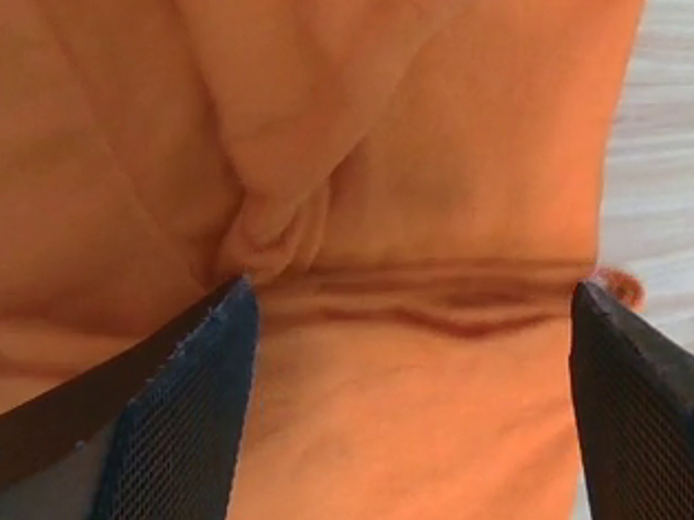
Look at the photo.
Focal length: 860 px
Operator: Estimate how far from the lens the point at x=344, y=128 is.
A) 135 mm B) 78 mm C) 26 mm D) 45 mm
Robot: A
Operator: the depth at the point at x=223, y=137?
A) 77 mm B) 137 mm
Robot: B
Operator: What's the distance from my viewpoint to the point at x=221, y=100?
A) 288 mm B) 132 mm
Robot: B
Operator: Please tell me the depth of the point at x=324, y=65 as seen from the camera.
A) 132 mm B) 80 mm
Robot: A
Operator: Is distance camera to the point at x=16, y=516 smaller than 40 mm?
A) Yes B) No
Robot: B
